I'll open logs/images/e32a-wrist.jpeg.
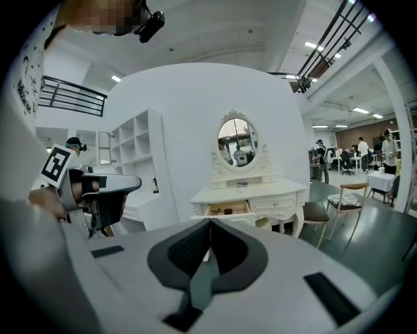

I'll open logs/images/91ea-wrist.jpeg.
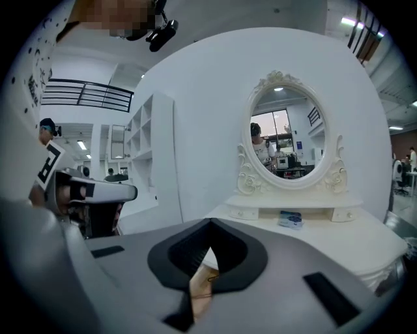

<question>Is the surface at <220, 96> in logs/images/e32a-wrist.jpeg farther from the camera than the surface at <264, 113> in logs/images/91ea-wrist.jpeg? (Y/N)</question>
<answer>Y</answer>
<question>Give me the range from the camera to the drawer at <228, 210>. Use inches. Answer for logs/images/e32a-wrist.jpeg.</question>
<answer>Roughly 30.5 in</answer>
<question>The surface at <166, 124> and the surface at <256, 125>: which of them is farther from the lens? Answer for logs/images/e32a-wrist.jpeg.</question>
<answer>The surface at <166, 124></answer>
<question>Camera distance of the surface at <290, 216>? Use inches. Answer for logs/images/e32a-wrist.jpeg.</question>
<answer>Roughly 24.0 in</answer>
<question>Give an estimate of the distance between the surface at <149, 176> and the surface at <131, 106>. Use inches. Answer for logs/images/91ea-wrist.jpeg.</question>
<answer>Roughly 93.5 in</answer>
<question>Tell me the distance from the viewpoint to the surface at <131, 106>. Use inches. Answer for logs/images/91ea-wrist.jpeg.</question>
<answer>Roughly 80.3 in</answer>
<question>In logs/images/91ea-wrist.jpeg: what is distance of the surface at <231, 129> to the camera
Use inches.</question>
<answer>Roughly 25.0 in</answer>
